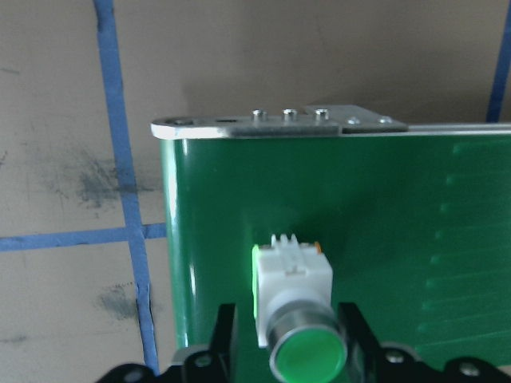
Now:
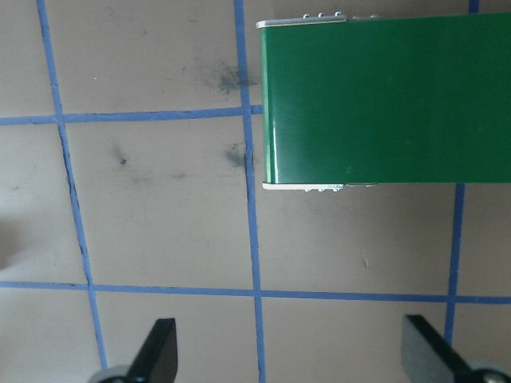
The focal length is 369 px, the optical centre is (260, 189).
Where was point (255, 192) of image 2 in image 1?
[159, 352]
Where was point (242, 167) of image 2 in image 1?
[132, 318]
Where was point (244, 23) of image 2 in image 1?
[123, 83]
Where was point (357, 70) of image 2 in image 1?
[353, 221]
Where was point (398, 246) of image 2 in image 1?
out of view
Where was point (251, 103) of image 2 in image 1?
[143, 221]
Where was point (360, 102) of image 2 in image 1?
[355, 272]
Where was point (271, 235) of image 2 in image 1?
out of view
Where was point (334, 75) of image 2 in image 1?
[313, 230]
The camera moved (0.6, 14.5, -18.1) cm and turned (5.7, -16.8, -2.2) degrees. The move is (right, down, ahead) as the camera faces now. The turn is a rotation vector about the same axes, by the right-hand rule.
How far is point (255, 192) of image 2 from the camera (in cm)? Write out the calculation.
Match in image 1: (159, 352)
Lens distortion: small
With the camera's turn undone = (159, 352) rotated by (-5.7, 16.8, 2.2) degrees = (261, 389)
Parallax in y = 389 - 192 = 197 px
Pixels from centre = 389 - 189 = 200 px
Depth = (focal length * move down - pixels from centre * move ahead) / parallax = (369 * 14.5 - 200 * (-18.1)) / 197 = (5350.5 - (-3620)) / 197 = 8970.5 / 197 = 45.5 cm
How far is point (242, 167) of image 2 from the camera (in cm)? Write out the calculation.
Match in image 1: (132, 318)
Lens distortion: small
With the camera's turn undone = (132, 318) rotated by (-5.7, 16.8, 2.2) degrees = (237, 349)
Parallax in y = 349 - 167 = 182 px
Pixels from centre = 349 - 189 = 160 px
Depth = (focal length * move down - pixels from centre * move ahead) / parallax = (369 * 14.5 - 160 * (-18.1)) / 182 = (5350.5 - (-2896)) / 182 = 8246.5 / 182 = 45.3 cm
